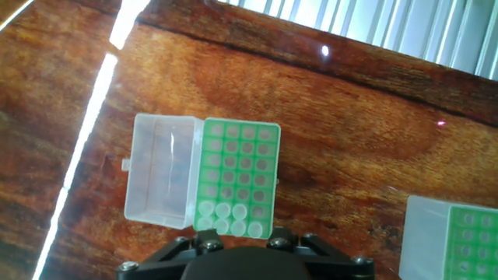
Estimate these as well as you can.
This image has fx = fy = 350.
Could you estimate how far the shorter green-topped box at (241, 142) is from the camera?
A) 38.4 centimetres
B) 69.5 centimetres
A
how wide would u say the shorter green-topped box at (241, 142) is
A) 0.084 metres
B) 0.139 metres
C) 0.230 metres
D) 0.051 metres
A
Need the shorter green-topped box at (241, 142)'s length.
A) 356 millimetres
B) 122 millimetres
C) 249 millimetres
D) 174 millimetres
B
